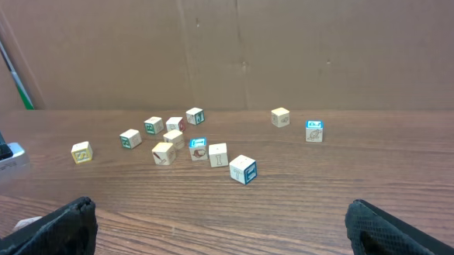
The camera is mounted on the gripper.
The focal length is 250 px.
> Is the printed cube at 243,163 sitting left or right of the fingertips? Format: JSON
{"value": "right"}
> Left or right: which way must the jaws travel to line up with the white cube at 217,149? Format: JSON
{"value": "left"}
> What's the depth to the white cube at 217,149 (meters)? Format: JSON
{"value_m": 0.437}
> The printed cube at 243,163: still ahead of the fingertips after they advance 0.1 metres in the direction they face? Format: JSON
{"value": true}
